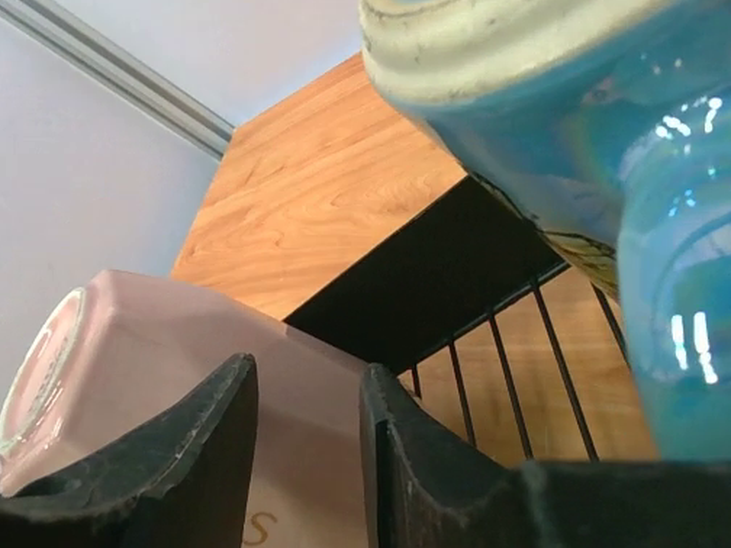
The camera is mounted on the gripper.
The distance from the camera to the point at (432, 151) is 339 mm.
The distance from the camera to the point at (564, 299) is 223 mm.
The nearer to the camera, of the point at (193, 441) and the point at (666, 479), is the point at (666, 479).
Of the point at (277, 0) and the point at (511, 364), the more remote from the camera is the point at (277, 0).
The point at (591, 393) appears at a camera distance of 195 mm.
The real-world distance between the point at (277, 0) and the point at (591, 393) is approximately 401 mm.
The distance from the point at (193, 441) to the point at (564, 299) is 166 mm.
